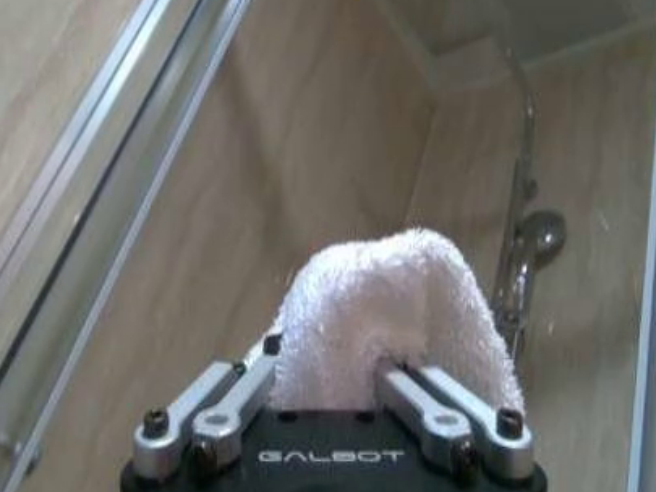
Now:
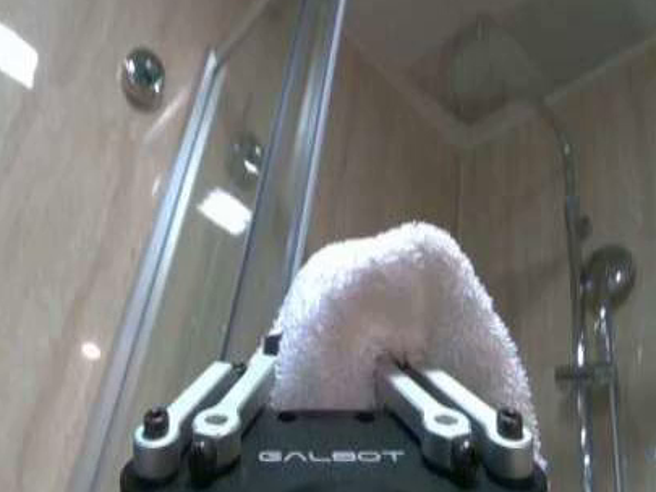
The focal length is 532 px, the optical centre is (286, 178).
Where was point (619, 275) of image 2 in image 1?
[549, 237]
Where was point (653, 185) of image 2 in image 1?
[600, 164]
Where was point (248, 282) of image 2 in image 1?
[161, 89]
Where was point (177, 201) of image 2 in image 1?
[136, 37]
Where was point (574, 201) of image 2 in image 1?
[526, 164]
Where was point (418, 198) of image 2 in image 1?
[384, 125]
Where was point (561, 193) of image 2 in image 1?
[517, 154]
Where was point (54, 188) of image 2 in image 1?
out of view
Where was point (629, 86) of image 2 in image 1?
[601, 68]
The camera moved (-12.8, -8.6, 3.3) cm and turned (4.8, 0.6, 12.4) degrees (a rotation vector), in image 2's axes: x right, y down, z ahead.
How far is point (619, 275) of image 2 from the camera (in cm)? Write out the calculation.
Match in image 1: (549, 237)
Lens distortion: small, but non-square pixels can throw off triangulation
Estimated depth ≈ 113.1 cm
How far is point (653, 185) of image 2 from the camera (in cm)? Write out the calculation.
Match in image 1: (600, 164)
Lens distortion: small
With the camera's turn undone = (600, 164) rotated by (-4.8, -0.6, -12.4) degrees = (586, 142)
Parallax in x = 586 − 653 = -67 px
Pixels from centre = 586 − 286 = 300 px
Depth = (focal length × move right − pixels from centre × move ahead) ÷ parallax = (532 × (-12.8) − 300 × 3.3) ÷ (-67) = (-6809.6 − 990) ÷ (-67) = -7799.6 ÷ (-67) = 116.4 cm
